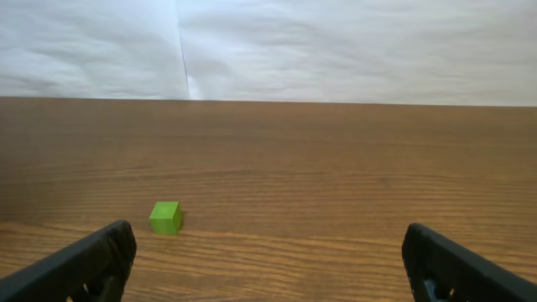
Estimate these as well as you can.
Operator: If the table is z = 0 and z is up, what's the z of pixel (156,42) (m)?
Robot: 0.130
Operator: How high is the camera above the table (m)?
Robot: 0.251
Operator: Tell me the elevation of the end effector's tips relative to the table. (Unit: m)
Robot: 0.171
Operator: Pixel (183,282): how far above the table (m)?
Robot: 0.000
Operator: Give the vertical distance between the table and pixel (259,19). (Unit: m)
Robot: 0.174
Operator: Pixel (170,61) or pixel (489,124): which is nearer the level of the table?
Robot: pixel (489,124)
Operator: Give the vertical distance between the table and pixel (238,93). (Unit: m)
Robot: 0.019
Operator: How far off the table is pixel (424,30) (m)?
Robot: 0.156
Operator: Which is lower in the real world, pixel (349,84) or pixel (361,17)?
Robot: pixel (349,84)
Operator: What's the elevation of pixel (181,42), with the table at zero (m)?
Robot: 0.130
